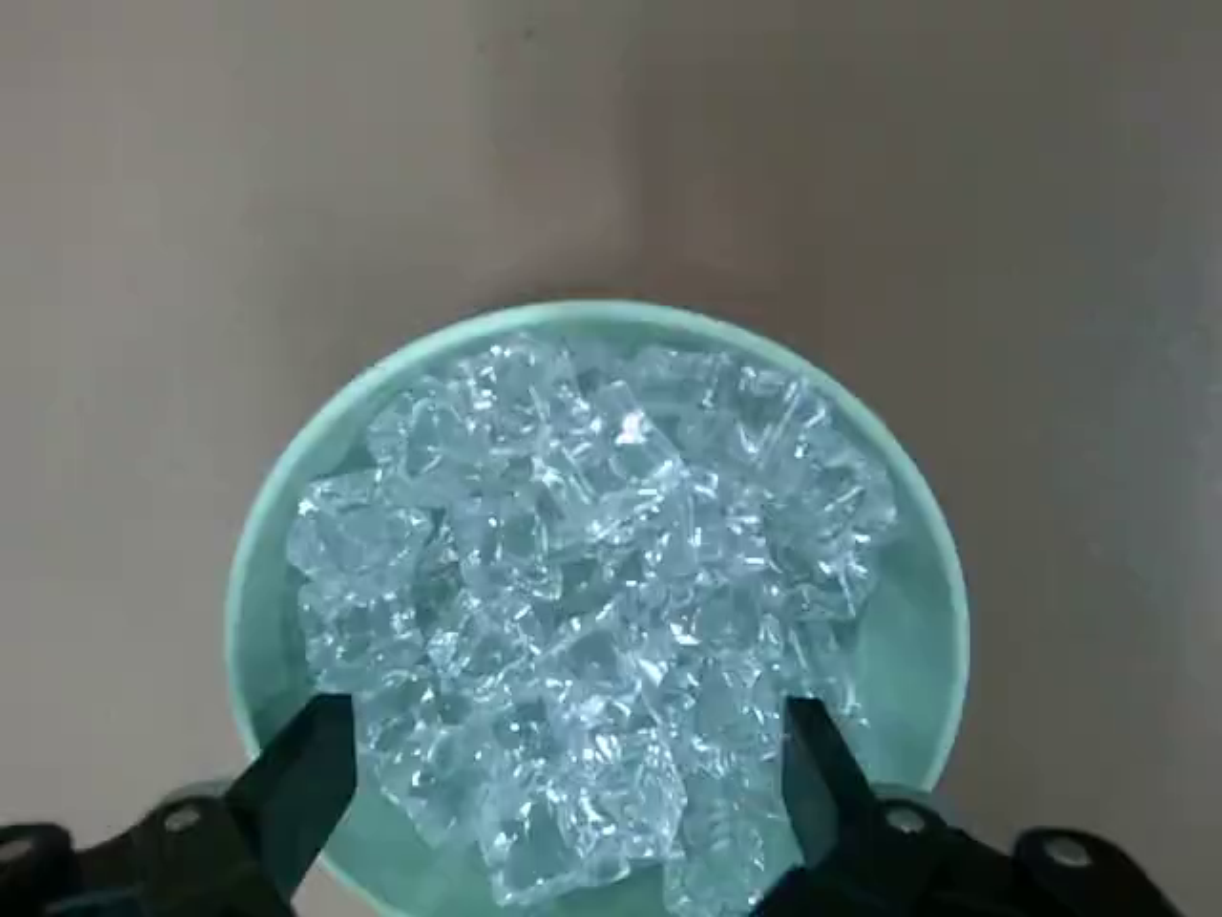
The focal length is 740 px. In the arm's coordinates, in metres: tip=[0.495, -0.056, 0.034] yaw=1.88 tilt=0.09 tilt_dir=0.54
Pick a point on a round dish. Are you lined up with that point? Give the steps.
Round dish: pixel (268, 572)
Going straight down, the gripper lands at: (575, 709)
Offset right in the image: about -0.055 m
Offset up in the image: about 0.035 m
Image right, in the arm's axes = (cos(yaw), sin(yaw)) = (cos(1.88), sin(1.88)) = (-0.304, 0.953)
Image up, in the arm's axes = (-sin(yaw), cos(yaw)) = (-0.953, -0.304)
Move = offset right * image right + offset up * image up = -0.055 * (-0.304, 0.953) + 0.035 * (-0.953, -0.304) = (-0.017, -0.063) m
Goal = tip + move = (0.495, -0.056) + (-0.017, -0.063) = (0.478, -0.119) m
Distance to move = sqrt((-0.017)^2 + (-0.063)^2) = 0.065 m
Lined up (within 0.02 m)? 0.065 >= 0.02, so no
